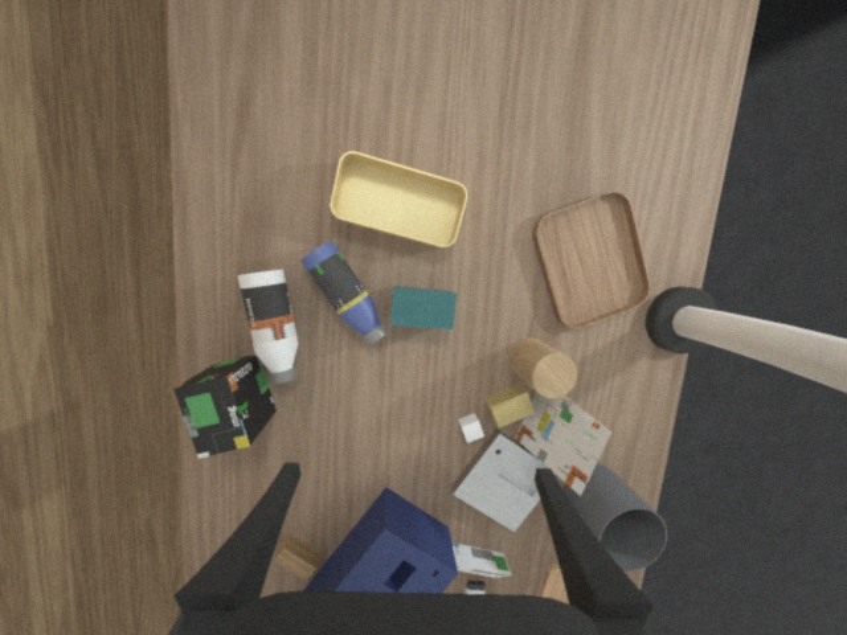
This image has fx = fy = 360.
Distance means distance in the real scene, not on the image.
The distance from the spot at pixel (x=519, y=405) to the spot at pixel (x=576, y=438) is 7.5 cm.
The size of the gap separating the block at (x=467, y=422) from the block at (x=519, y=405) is 2.0 cm.
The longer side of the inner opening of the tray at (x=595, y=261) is 15.0 cm.
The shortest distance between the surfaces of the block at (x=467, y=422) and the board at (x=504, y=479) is 1.9 cm.
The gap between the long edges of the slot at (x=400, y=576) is 2.1 cm.
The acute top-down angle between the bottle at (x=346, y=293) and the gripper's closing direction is 55 deg.
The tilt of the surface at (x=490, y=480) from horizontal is 0 deg.
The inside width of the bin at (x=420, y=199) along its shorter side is 7.0 cm.
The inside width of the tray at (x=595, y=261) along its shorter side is 12.3 cm.
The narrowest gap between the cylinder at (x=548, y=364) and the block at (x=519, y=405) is 1.2 cm.
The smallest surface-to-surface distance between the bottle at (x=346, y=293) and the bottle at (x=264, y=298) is 2.3 cm.
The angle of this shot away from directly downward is 11 deg.
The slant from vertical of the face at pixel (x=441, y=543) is 0 deg.
